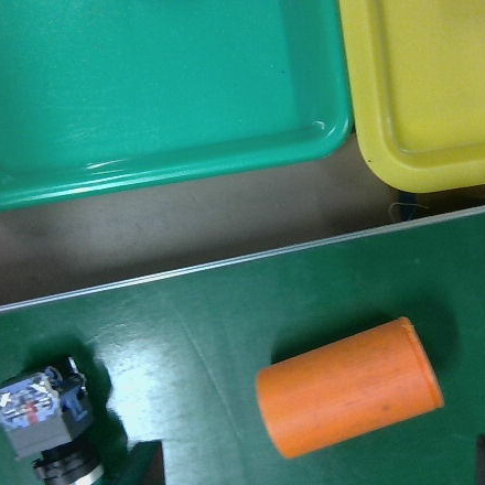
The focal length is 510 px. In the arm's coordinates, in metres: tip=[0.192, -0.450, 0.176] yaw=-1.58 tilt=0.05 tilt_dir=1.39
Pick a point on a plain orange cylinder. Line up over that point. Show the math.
Plain orange cylinder: at (363, 383)
Where the gripper would land: (313, 366)
Error right in the image ≈ 0.022 m
Error up in the image ≈ -0.006 m
Image right, in the arm's axes = (cos(yaw), sin(yaw)) = (cos(-1.58), sin(-1.58)) = (-0.009, -1.000)
Image up, in the arm's axes = (-sin(yaw), cos(yaw)) = (1.000, -0.009)
Move = error right · image right + error up · image up = 0.022 · (-0.009, -1.000) + (-0.006) · (1.000, -0.009) = (-0.006, -0.022) m
Goal = tip + move = (0.192, -0.450) + (-0.006, -0.022) = (0.186, -0.472) m
Length of the move = √((-0.006)² + (-0.022)²) = 0.023 m
Lined up before moving (within 0.02 m)? 0.023 ≥ 0.02, so no
